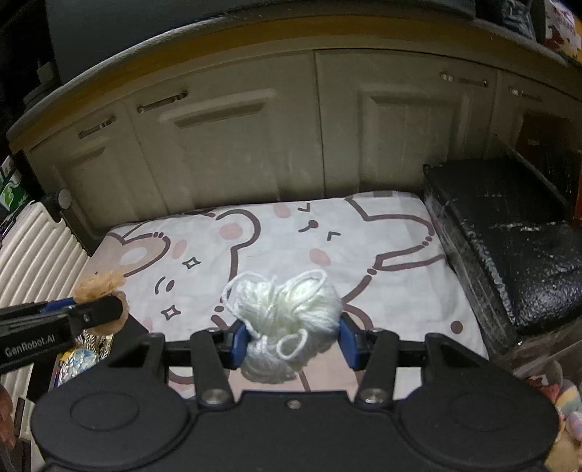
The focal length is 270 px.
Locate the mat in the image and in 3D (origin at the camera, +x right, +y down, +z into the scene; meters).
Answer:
[382, 254], at (0.135, 0.003, 0.410)

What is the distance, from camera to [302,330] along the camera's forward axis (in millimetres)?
117

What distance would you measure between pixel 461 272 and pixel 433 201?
0.461 ft

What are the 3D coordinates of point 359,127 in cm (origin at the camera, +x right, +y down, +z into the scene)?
(11.1, -21.9, 43.0)

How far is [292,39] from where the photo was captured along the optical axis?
0.309m

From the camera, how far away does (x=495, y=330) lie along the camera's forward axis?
262 mm

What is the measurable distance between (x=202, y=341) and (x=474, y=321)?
363 millimetres

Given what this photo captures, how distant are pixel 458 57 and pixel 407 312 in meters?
0.432

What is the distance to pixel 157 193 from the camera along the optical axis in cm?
52.5

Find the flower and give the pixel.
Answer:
(100, 287)

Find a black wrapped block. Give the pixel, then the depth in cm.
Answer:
[509, 232], 30.6 cm

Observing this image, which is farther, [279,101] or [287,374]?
[279,101]

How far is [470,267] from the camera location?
31.9cm

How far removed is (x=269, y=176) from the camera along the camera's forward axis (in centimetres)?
50.5

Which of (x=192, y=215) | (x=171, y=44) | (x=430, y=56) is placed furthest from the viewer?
(x=192, y=215)

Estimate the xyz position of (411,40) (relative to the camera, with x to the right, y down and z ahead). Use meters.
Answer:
(0.179, -0.327, 0.296)

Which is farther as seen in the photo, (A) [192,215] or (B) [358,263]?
(A) [192,215]

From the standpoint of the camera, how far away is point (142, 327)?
13.38 inches

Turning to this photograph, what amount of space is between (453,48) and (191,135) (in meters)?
0.486

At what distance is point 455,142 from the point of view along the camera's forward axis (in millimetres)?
431
